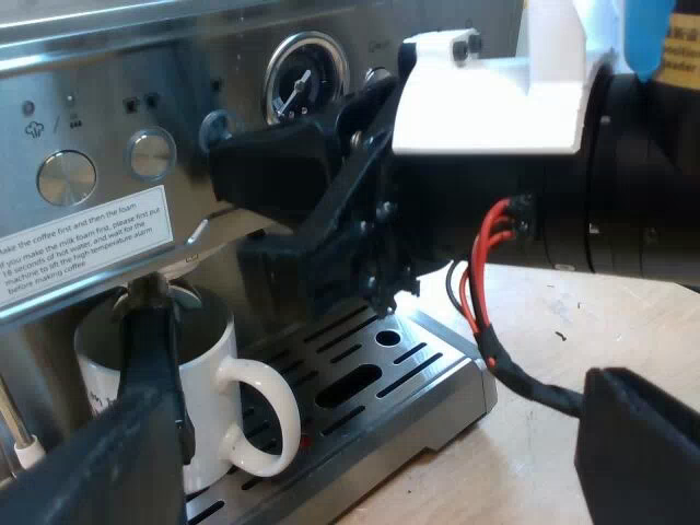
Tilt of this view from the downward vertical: 57 deg
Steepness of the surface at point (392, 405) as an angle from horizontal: 5 deg
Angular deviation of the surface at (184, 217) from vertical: 0 deg
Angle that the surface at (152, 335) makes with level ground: 3 deg
